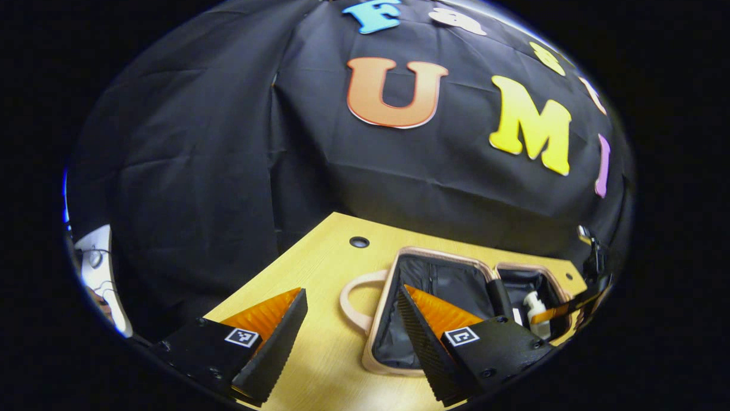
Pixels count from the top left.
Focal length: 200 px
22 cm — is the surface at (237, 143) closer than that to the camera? No
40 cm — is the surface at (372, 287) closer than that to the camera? Yes
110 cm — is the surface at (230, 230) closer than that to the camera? Yes
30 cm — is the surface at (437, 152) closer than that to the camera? No
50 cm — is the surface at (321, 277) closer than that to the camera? Yes
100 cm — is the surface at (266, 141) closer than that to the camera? Yes
